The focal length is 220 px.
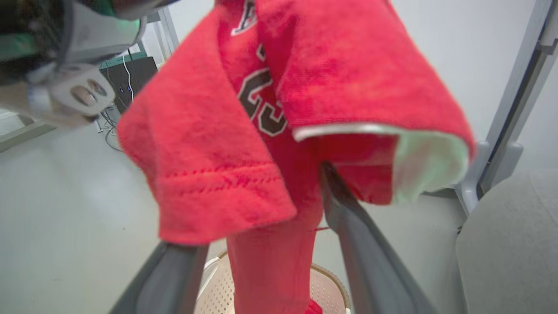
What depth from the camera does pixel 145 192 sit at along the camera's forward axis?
97.7 cm

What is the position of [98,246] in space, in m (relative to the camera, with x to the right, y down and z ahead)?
(-0.645, 0.328, 0.750)

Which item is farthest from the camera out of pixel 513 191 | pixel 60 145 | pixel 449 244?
pixel 60 145

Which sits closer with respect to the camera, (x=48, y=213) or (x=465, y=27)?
(x=465, y=27)

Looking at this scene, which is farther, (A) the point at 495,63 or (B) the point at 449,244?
(B) the point at 449,244

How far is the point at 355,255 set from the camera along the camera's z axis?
0.064 metres

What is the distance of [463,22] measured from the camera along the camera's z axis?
1.505 feet

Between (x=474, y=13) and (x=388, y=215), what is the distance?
0.581m

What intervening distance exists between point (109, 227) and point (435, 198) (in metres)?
1.230

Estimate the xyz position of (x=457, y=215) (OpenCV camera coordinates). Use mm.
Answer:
(582, 192, 663)

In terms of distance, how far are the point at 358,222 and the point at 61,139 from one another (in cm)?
252.8

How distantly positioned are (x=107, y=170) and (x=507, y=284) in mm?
1590

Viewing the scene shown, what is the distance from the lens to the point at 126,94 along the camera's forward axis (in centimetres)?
172.5

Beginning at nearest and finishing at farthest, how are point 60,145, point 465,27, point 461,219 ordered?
point 465,27 < point 461,219 < point 60,145

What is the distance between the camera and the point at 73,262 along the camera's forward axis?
700 millimetres

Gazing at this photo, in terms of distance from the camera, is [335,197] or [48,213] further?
[48,213]

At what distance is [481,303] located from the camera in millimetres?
319

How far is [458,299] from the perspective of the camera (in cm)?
47.5

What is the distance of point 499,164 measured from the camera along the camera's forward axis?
0.586 metres

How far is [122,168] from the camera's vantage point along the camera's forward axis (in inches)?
46.81

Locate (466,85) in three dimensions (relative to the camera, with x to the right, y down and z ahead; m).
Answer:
(0.485, -0.180, 0.521)

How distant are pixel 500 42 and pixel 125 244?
122.8 centimetres

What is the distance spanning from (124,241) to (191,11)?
2.716 feet
